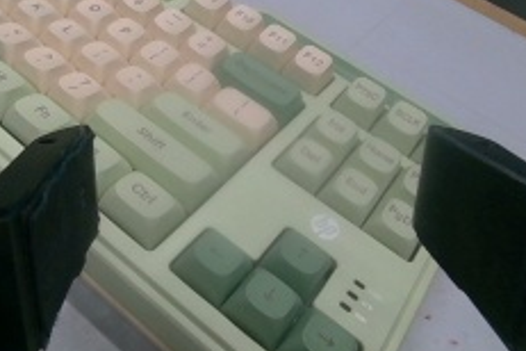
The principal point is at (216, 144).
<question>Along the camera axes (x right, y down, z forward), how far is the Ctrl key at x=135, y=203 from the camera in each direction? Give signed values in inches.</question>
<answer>(-1.0, 0.7, 5.9)</answer>
